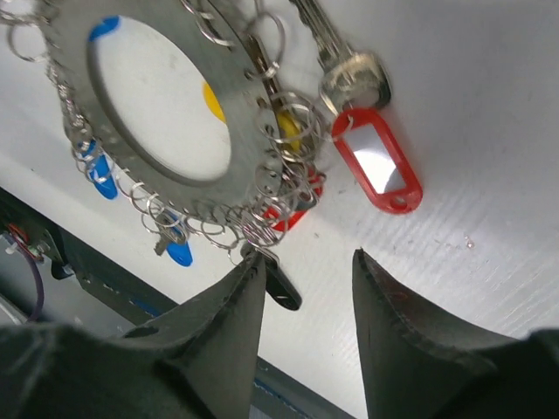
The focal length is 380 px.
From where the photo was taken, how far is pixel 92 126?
0.22 metres

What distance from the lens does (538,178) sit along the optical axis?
116mm

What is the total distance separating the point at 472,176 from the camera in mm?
127

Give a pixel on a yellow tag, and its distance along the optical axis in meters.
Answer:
(213, 99), 0.171 meters

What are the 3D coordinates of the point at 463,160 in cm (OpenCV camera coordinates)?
(6.4, -1.7, 12.6)

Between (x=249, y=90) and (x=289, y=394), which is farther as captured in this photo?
(x=289, y=394)

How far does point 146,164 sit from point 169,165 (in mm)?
15

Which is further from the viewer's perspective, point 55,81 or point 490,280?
point 55,81

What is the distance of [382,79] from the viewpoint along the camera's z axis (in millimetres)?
124

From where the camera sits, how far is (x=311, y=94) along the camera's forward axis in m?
0.14

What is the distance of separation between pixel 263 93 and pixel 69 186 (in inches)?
8.86

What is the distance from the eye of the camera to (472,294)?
158mm

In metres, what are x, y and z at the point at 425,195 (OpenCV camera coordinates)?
(0.057, -0.005, 0.142)

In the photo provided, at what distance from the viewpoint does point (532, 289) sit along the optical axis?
0.460 ft

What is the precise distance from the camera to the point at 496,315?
0.516ft

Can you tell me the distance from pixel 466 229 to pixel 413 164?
34 mm

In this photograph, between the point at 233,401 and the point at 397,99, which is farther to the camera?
the point at 397,99

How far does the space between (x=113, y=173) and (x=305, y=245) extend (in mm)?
143

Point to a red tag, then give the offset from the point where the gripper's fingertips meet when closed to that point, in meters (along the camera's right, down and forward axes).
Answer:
(376, 170), offset (0.027, -0.034, -0.003)
